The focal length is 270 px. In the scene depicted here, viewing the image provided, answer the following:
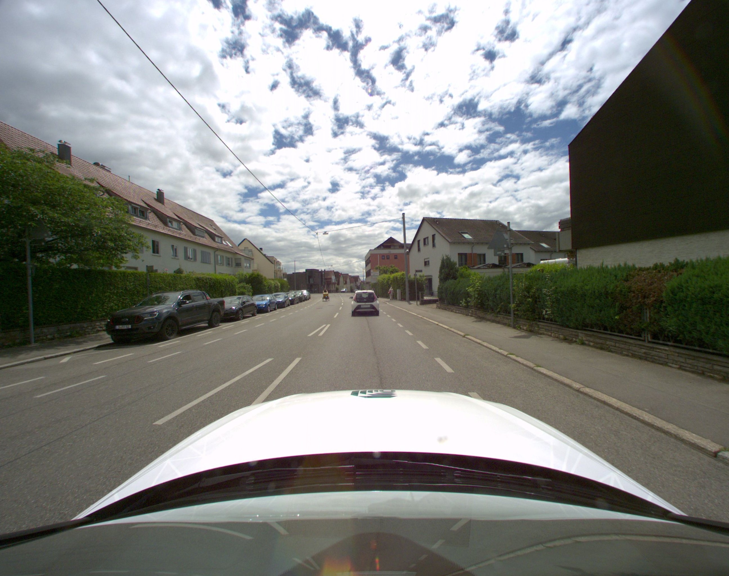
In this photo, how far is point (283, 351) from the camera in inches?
270

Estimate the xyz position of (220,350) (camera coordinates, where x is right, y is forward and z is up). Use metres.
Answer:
(-4.01, 7.34, -1.70)

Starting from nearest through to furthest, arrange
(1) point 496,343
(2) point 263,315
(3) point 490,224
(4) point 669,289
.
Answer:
1. (4) point 669,289
2. (1) point 496,343
3. (2) point 263,315
4. (3) point 490,224

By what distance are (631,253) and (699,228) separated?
1.74m

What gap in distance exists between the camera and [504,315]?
9914 mm

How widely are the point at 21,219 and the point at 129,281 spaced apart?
525 cm

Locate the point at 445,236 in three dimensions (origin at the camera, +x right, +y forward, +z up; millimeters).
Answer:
(9186, 32906, 5874)

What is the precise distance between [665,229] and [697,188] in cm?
124

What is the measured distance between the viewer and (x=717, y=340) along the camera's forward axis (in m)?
3.92

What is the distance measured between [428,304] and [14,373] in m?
21.0

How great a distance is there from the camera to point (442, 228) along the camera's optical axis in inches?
1378

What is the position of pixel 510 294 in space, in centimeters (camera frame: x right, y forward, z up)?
(485, 941, -29)

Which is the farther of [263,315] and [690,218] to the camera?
[263,315]

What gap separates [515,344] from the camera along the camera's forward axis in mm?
6707

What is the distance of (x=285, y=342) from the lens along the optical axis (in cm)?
800

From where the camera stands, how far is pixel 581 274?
6.53m

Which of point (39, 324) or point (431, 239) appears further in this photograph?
point (431, 239)

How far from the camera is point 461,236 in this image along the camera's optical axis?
33.4 metres

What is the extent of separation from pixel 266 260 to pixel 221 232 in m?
13.1

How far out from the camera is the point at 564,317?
692cm

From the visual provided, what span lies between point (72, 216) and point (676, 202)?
783 inches

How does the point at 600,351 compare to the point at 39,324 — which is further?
the point at 39,324

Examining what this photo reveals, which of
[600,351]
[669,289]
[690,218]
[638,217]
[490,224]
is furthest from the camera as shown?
[490,224]
